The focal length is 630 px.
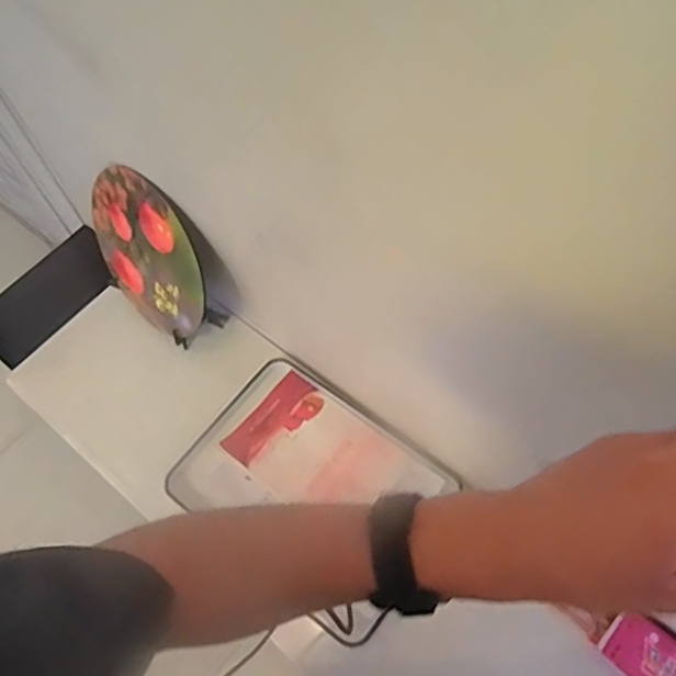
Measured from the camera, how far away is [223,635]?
34.2 cm

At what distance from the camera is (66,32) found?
140.8 cm

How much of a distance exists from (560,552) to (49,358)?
41.14 inches

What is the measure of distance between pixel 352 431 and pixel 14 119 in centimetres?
119.8

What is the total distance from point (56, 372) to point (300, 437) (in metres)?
0.469

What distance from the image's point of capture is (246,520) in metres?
0.350

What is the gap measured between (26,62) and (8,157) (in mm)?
270

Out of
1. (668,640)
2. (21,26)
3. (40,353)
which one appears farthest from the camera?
(21,26)

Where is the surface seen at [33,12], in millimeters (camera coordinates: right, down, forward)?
(-682, -729, 1401)

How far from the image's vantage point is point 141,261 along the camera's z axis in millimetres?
1022

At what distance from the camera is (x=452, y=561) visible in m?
0.293

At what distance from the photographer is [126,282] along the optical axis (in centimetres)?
113.2

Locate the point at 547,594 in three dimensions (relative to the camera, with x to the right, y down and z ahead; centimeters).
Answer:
(9.2, 11.3, 27.6)

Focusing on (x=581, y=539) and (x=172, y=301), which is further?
(x=172, y=301)

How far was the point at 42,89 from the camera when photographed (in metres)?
1.537

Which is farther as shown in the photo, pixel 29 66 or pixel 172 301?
pixel 29 66

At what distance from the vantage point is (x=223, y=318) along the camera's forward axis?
3.728 feet

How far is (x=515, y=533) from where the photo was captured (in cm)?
28.8

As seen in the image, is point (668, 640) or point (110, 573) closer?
point (110, 573)

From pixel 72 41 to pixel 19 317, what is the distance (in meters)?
0.648

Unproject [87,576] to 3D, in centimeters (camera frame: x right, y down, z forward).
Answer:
(-14.1, 13.4, 35.1)

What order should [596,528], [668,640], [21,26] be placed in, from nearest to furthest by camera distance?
[596,528] → [668,640] → [21,26]

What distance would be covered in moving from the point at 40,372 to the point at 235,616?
0.915 meters
